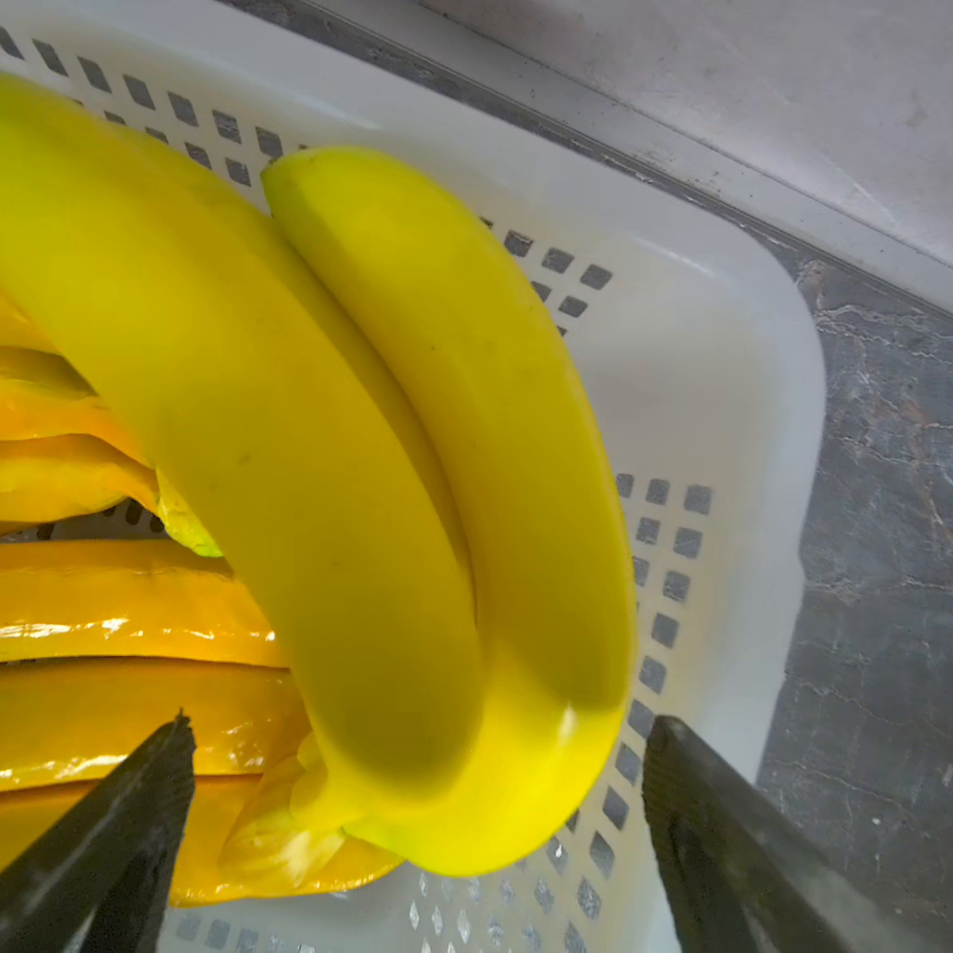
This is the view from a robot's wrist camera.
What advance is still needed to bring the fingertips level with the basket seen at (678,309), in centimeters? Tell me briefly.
To be level with the basket seen at (678,309), the gripper must still advance 6.4 cm.

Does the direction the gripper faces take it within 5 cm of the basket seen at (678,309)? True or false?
False.

